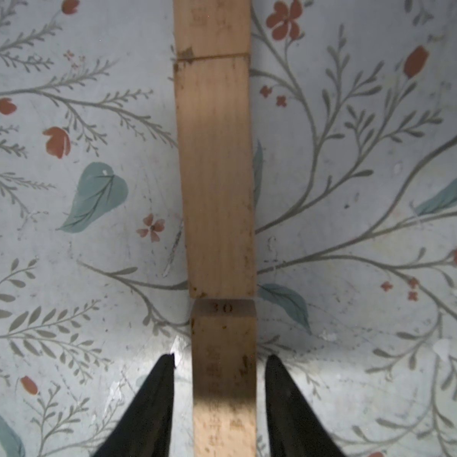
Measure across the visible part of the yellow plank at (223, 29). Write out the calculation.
True span ≈ 2.4 cm
Edges: (174, 29), (250, 29)
Apparent span = 250 - 174 = 76 px
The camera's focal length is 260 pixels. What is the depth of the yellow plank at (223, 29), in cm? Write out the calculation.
Depth = focal length · true span / apparent span = 260 · 2.4 / 76 = 8.2 cm
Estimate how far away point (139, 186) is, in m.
0.104
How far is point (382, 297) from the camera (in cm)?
10.2
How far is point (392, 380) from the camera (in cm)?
10.6
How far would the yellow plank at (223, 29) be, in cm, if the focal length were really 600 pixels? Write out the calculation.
Depth = focal length · true span / apparent span = 600 · 2.4 / 76 = 18.9 cm
